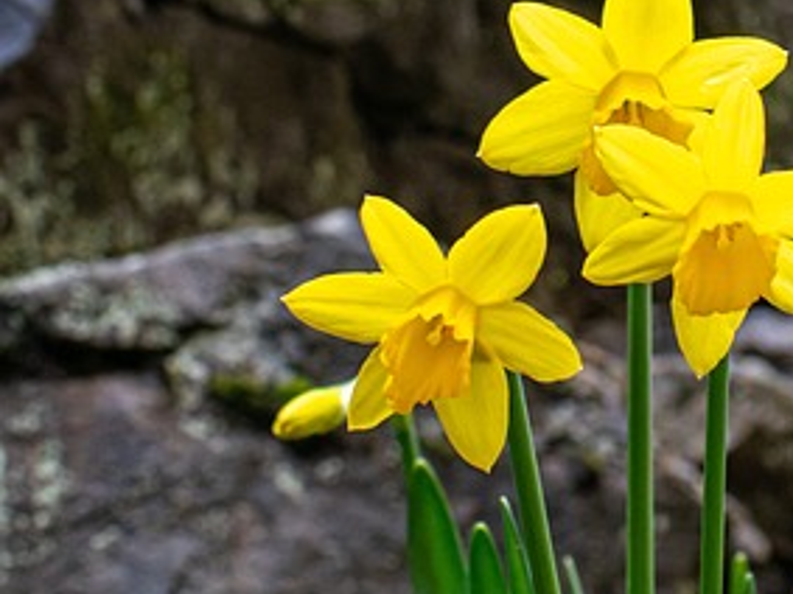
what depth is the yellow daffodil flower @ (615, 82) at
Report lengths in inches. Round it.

13 inches.

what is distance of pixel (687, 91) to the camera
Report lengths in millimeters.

321 millimeters.

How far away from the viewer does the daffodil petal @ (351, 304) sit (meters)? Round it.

0.33 meters.

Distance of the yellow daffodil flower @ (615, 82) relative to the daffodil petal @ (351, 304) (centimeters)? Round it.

6 centimeters.

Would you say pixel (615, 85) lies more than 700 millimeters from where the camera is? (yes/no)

No.

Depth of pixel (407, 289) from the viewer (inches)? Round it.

13 inches.

